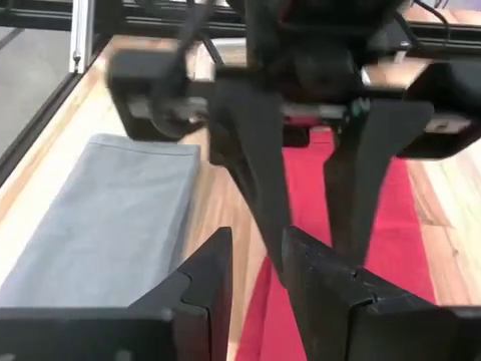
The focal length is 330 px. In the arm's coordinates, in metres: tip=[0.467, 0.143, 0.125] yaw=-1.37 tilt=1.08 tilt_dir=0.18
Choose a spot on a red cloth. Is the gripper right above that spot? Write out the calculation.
Red cloth: pixel (271, 340)
Where the gripper would land: (235, 347)
Gap right in the image ≈ 0.023 m
Gap up in the image ≈ 0.002 m
Image right, in the arm's axes = (cos(yaw), sin(yaw)) = (cos(-1.37), sin(-1.37)) = (0.199, -0.980)
Image up, in the arm's axes = (-sin(yaw), cos(yaw)) = (0.980, 0.199)
Move = gap right * image right + gap up * image up = 0.023 * (0.199, -0.980) + 0.002 * (0.980, 0.199) = (0.007, -0.022) m
Target = tip + move = (0.467, 0.143) + (0.007, -0.022) = (0.474, 0.121) m
Length of the move = sqrt(0.007^2 + (-0.022)^2) = 0.023 m
Lined up (within 0.02 m)? 0.023 >= 0.02, so no
